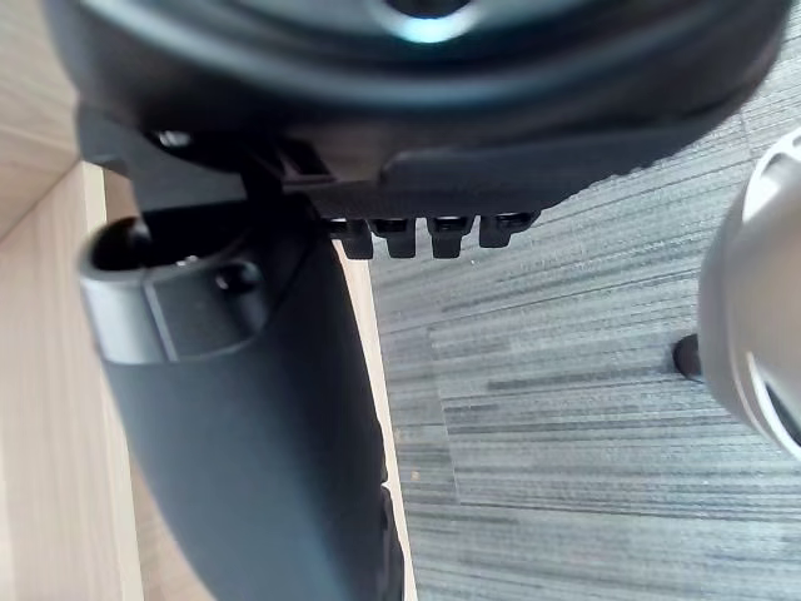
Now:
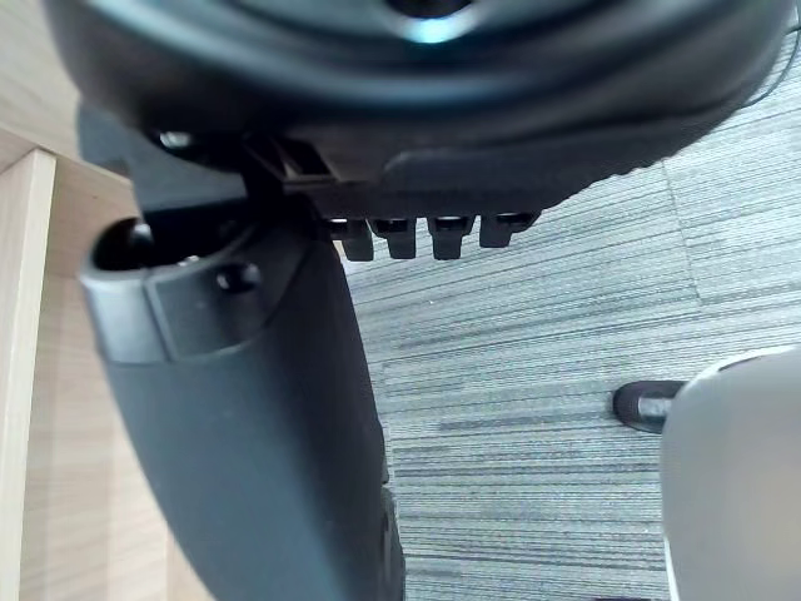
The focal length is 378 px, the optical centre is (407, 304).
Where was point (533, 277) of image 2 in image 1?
[582, 226]
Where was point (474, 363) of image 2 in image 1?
[521, 322]
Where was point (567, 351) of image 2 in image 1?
[621, 304]
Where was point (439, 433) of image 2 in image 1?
[488, 393]
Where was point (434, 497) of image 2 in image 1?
[487, 452]
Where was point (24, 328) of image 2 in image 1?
hidden
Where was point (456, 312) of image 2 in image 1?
[499, 270]
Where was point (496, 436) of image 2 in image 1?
[546, 393]
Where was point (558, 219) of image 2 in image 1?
hidden
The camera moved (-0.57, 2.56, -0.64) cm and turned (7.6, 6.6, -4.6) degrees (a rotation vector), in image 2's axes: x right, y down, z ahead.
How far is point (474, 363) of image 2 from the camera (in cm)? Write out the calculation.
Match in image 1: (521, 322)
Lens distortion: small
Corrected for the turn = (521, 322) rotated by (-7.6, -6.6, 4.6) degrees = (473, 379)
Parallax in y = 379 - 363 = 16 px
Pixels from centre = 379 - 304 = 75 px
Depth = (focal length · move down - pixels from centre · move ahead) / parallax = (378 · 2.56 - 75 · (-0.64)) / 16 = (967.68 - (-48)) / 16 = 1015.68 / 16 = 63.5 cm
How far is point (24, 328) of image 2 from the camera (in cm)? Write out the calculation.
Match in image 1: hidden, so can't triangulate
Estimated depth ≈ 33.8 cm
